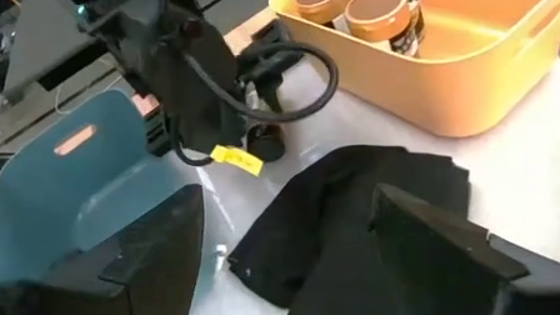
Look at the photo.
- How far does the camera sit from the point at <60, 38>?
[A] 34.1 inches
[B] 16.5 inches
- A
- So how far away from us is the point at <303, 203> in this picture?
[A] 33.9 inches
[B] 7.1 inches
[C] 3.3 inches
[D] 15.5 inches
- D
- Depth estimate for the point at <396, 121>, please.
[A] 17.2 inches
[B] 24.3 inches
- A
